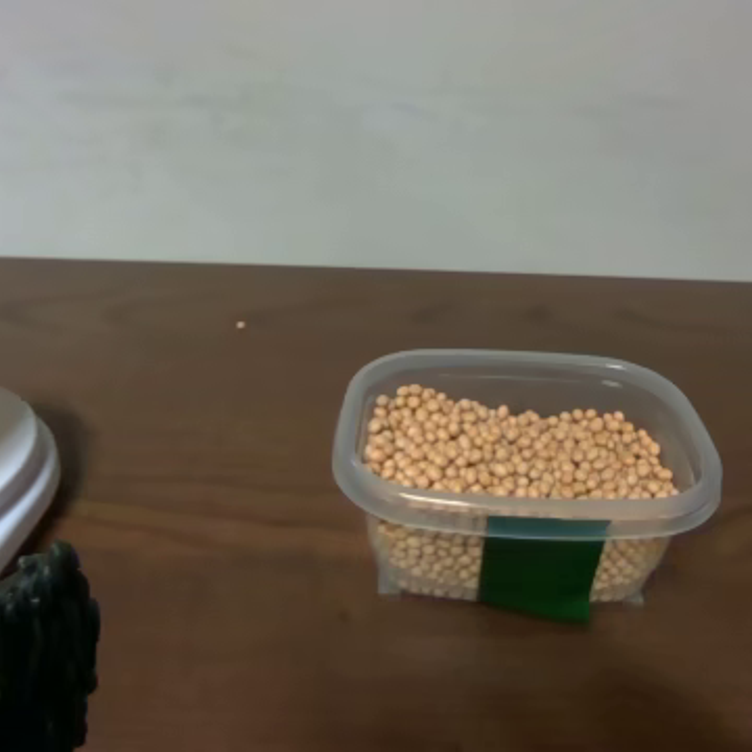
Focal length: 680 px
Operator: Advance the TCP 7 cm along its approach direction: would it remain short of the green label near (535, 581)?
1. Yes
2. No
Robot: 1. Yes
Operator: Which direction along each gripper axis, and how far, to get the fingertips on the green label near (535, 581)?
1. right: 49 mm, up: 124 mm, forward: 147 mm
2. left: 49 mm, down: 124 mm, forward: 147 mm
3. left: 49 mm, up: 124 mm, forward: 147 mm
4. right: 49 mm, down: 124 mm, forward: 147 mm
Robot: 4. right: 49 mm, down: 124 mm, forward: 147 mm
